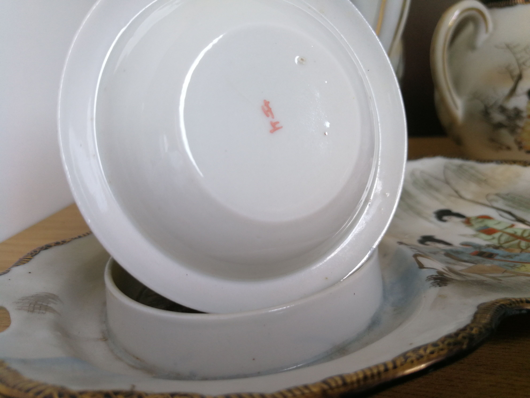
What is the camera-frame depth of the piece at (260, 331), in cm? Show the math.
Opposite edges: (107, 310), (381, 303)
Actual size across the line of sight ≈ 10.1 cm
Apparent size = √((381 − 107)² + (310 − 303)²) = 274 px
Focal length ≈ 410 px
Distance = focal length × actual size ÷ apparent size = 410 × 10.1 ÷ 274 = 15.1 cm
